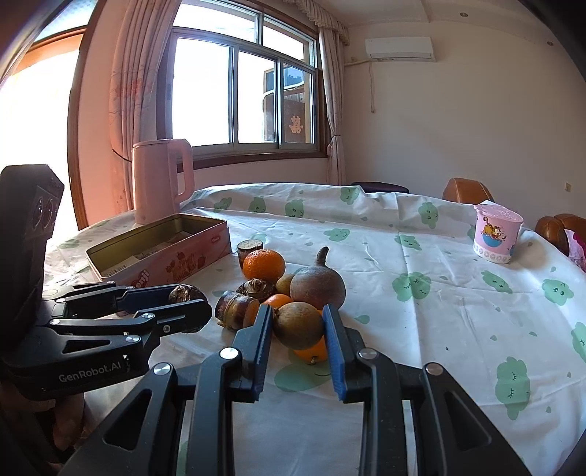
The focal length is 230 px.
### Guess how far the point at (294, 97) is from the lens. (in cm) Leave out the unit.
189.8

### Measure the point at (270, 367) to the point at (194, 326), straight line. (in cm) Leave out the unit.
6.2

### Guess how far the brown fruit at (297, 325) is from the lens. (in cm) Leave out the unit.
10.4

